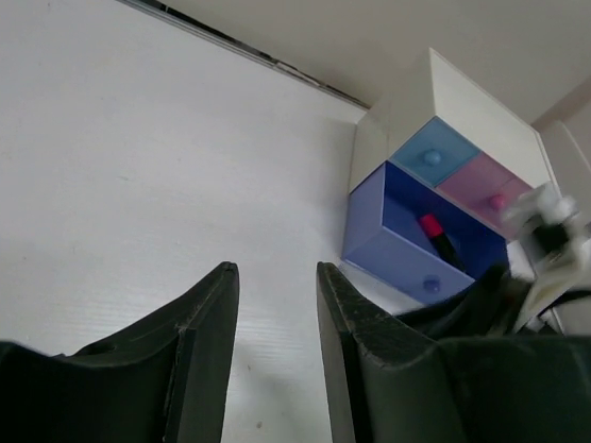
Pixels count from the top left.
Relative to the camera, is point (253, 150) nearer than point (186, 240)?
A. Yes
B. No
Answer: B
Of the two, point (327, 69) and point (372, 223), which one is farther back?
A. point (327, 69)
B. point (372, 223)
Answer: A
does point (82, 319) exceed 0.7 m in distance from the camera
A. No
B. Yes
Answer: A
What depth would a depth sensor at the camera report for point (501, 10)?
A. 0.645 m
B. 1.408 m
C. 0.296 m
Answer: A
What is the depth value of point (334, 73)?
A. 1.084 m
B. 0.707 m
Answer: B
